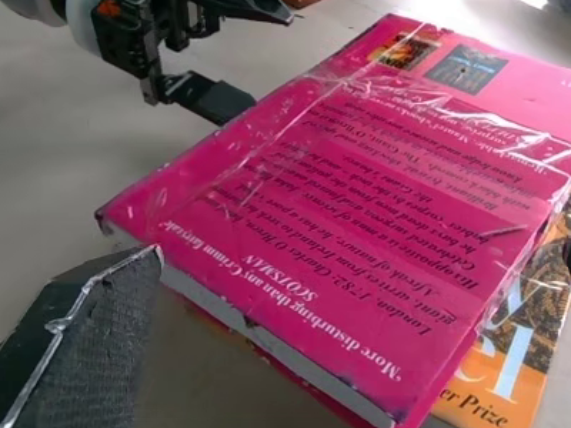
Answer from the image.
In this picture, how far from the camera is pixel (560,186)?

approx. 0.241 meters

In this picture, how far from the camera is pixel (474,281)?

approx. 0.207 meters

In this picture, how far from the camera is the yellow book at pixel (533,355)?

approx. 0.218 meters

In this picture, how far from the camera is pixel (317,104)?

approx. 0.290 meters

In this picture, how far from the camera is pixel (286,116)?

approx. 0.285 meters

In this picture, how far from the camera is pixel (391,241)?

approx. 0.223 meters

